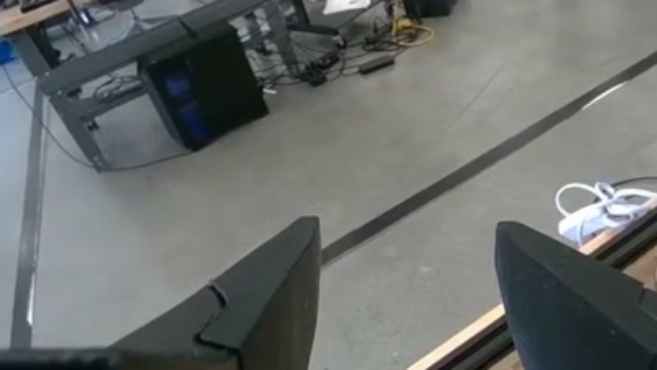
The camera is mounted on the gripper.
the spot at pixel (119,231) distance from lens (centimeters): 233
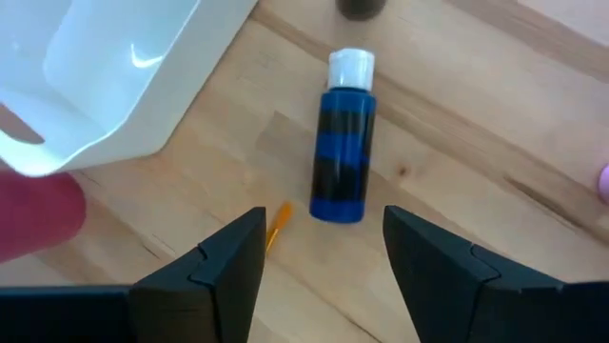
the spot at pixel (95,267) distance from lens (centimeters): 25
